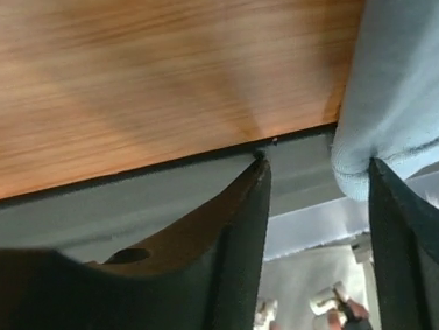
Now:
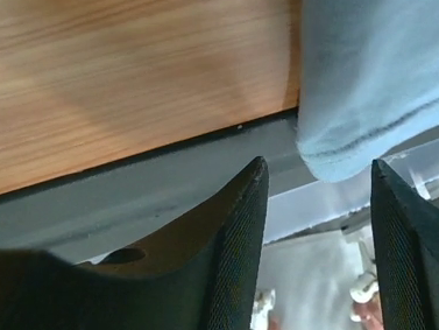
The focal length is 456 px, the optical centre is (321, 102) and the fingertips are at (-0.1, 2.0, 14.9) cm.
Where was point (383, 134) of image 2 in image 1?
[416, 154]
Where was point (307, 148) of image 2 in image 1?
[341, 164]
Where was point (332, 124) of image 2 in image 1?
[368, 141]
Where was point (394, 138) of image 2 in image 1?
[426, 158]
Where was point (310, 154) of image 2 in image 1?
[341, 172]
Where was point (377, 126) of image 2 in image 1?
[412, 146]
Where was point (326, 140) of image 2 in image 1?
[359, 159]
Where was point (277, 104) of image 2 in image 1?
[312, 120]
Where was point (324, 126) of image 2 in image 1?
[360, 143]
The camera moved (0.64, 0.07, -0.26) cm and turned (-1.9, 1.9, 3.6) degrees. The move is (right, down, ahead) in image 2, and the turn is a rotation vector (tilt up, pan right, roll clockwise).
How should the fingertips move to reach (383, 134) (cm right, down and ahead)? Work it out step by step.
Match in image 1: (416, 154)
Lens distortion: small
With the camera's turn undone = (416, 154) rotated by (1.9, -1.9, -3.6) degrees = (403, 133)
Shift in x = 403 − 383 = 20 px
Pixels from centre = 403 − 321 = 82 px
Depth = (focal length × move right − pixels from centre × move ahead) ÷ shift = (456 × 0.64 − 82 × (-0.26)) ÷ 20 = (291.84 − (-21.32)) ÷ 20 = 313.16 ÷ 20 = 15.7 cm
Right of the camera = (x − centre x) × depth ÷ focal length = (383 − 321) × 15.7 ÷ 456 = 2.1 cm
Down from the camera = (y − centre y) × depth ÷ focal length = (134 − 102) × 15.7 ÷ 456 = 1.1 cm
Offset = (right, down, depth) − fingertips = (2.1, 1.1, 15.7) − (-0.1, 2.0, 14.9) = (2.2, -0.9, 0.8) cm
Between the fingers? maybe
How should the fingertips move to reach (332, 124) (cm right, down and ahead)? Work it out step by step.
Match in image 1: (368, 141)
Lens distortion: small
With the camera's turn undone = (368, 141) rotated by (1.9, -1.9, -3.6) degrees = (355, 123)
Shift in x = 355 − 332 = 23 px
Pixels from centre = 355 − 321 = 34 px
Depth = (focal length × move right − pixels from centre × move ahead) ÷ shift = (456 × 0.64 − 34 × (-0.26)) ÷ 23 = (291.84 − (-8.84)) ÷ 23 = 300.68 ÷ 23 = 13.1 cm
Right of the camera = (x − centre x) × depth ÷ focal length = (332 − 321) × 13.1 ÷ 456 = 0.3 cm
Down from the camera = (y − centre y) × depth ÷ focal length = (124 − 102) × 13.1 ÷ 456 = 0.6 cm
Offset = (right, down, depth) − fingertips = (0.3, 0.6, 13.1) − (-0.1, 2.0, 14.9) = (0.4, -1.4, -1.8) cm
Between the fingers? no
